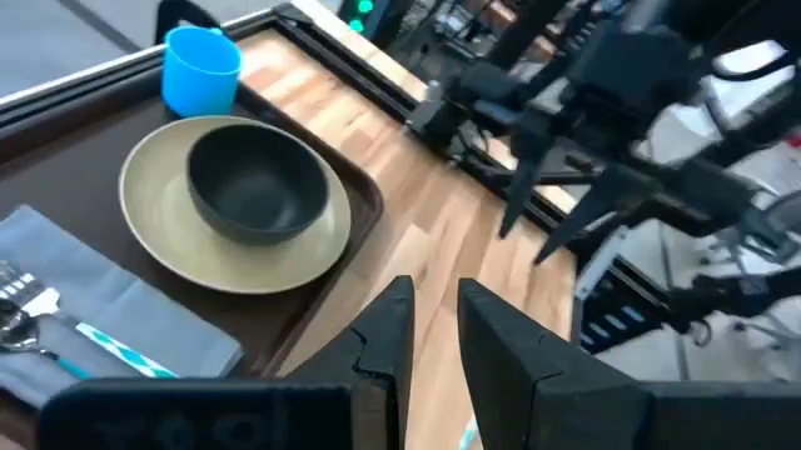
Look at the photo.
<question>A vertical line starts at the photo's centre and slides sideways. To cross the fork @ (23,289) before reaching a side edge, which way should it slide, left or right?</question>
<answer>left</answer>
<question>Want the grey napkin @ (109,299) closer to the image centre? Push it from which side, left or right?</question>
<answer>left</answer>
